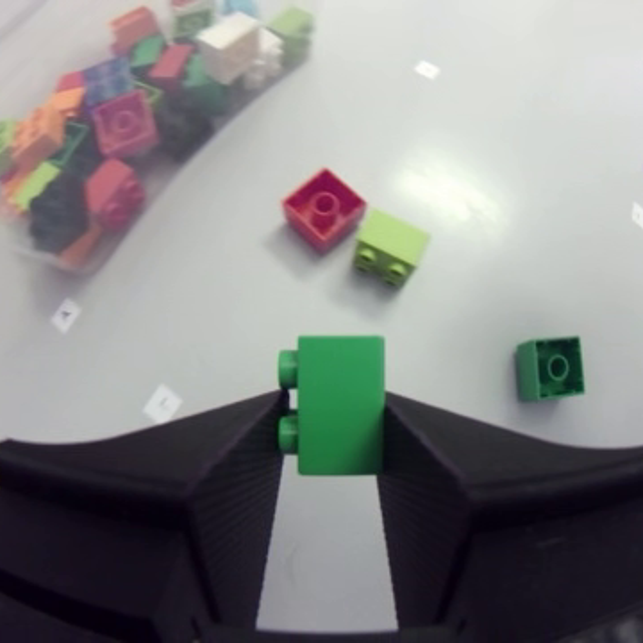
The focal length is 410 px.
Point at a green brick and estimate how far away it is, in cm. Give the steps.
Position in the image: (340, 402)
Edge pixels: (331, 336), (331, 475)
Size in pixels = 475 - 336 = 139 px
True size ≈ 3.5 cm
Distance = focal length · true size / size in pixels = 410 · 3.5 / 139 = 10.3 cm
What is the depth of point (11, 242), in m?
0.14
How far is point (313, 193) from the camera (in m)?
0.21
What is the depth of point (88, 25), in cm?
10.3
